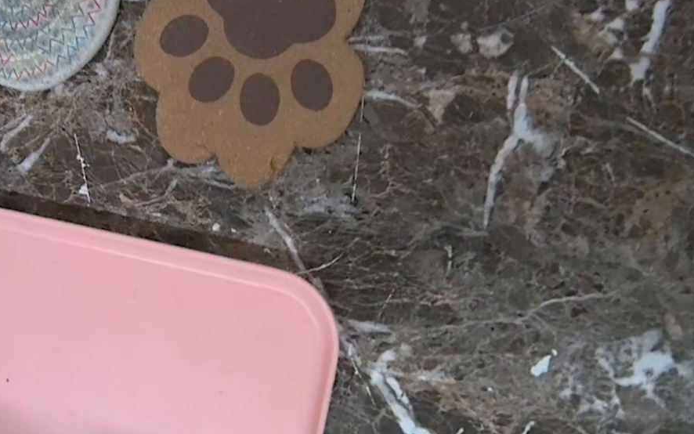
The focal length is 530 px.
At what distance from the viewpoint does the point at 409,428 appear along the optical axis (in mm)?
260

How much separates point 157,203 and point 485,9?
18.4 centimetres

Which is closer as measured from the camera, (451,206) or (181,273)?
(181,273)

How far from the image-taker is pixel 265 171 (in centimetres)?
26.6

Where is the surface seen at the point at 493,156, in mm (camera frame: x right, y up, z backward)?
(67, 25, -283)

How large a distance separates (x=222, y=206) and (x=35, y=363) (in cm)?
12.5

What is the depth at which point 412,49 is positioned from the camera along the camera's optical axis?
0.29 meters

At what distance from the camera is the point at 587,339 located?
0.28 metres

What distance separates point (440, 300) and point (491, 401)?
0.05m

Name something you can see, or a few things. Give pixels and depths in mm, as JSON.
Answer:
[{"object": "paw mat", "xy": [255, 45], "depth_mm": 274}]

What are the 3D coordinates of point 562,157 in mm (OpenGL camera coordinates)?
(98, 24, -286)

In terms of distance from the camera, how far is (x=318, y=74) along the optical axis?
275 mm

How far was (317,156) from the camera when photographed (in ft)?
0.90

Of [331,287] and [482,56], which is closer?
[331,287]

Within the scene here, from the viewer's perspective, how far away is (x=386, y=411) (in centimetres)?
26.0

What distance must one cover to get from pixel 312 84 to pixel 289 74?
0.50 inches

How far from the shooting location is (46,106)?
0.27 m
